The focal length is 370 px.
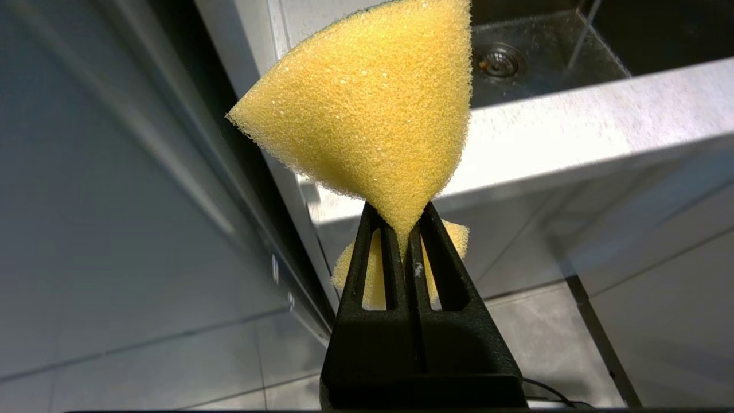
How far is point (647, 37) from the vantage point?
674mm

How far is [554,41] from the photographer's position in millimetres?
807

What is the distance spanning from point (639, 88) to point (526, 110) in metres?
0.147

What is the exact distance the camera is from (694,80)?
451 mm

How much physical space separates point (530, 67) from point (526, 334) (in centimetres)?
68.4

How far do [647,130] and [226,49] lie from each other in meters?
0.444

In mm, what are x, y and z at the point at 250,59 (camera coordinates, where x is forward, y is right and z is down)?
(196, -62, -80)

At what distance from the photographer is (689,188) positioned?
1.785ft

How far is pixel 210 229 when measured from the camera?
0.243 meters

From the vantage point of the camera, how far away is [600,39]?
2.513 ft

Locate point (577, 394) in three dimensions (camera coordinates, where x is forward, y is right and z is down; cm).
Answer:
(94.7, 53.6, 46.9)

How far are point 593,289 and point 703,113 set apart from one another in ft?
2.169

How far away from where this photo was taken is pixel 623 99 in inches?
17.02

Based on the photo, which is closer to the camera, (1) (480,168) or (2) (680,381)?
(1) (480,168)

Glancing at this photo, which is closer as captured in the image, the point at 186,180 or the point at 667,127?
the point at 186,180

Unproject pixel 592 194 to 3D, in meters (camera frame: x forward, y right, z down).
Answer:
(0.473, 0.285, -0.022)

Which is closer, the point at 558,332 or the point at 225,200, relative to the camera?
the point at 225,200

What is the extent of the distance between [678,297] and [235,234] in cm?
88.0

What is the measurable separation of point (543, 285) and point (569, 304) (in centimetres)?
8.5

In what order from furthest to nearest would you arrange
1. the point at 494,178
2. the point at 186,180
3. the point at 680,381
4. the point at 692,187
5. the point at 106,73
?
the point at 680,381 → the point at 692,187 → the point at 494,178 → the point at 186,180 → the point at 106,73

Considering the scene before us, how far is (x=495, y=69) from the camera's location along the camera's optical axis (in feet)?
2.538

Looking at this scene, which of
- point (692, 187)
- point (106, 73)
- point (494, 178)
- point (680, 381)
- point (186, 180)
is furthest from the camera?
point (680, 381)

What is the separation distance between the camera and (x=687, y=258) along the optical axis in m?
0.695
